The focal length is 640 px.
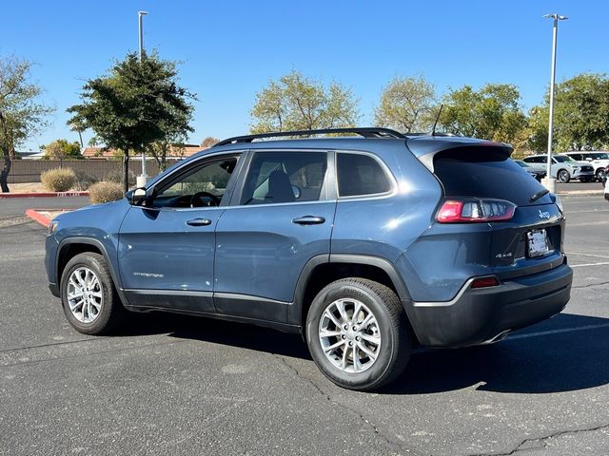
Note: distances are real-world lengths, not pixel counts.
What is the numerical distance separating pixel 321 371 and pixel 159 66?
57.3ft

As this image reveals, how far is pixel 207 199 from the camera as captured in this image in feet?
18.8

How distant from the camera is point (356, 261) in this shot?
14.4 ft

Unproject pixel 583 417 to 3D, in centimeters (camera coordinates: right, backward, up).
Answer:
(178, -409, -121)

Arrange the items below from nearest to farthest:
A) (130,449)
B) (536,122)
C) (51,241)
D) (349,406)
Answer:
(130,449), (349,406), (51,241), (536,122)

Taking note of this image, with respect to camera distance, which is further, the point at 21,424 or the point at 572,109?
the point at 572,109

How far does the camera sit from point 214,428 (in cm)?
389

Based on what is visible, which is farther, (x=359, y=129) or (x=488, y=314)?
(x=359, y=129)

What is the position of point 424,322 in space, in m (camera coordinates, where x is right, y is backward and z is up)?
(0.79, -4.22, -0.62)

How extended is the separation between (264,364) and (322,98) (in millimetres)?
44388

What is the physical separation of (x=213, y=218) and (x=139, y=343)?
4.93 ft

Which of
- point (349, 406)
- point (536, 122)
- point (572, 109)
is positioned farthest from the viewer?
point (536, 122)

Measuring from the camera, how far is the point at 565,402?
436 cm

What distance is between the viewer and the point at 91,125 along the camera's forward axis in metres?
19.8

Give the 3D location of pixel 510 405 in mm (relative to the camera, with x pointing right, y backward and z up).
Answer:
(1382, -4316, -1191)

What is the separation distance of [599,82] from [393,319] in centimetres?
4076

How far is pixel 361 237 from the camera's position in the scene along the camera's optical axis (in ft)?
14.4

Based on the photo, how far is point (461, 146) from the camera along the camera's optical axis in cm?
459

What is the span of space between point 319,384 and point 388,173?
63.6 inches

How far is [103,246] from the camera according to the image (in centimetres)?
574

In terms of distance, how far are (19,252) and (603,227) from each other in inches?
523

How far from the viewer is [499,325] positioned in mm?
4195
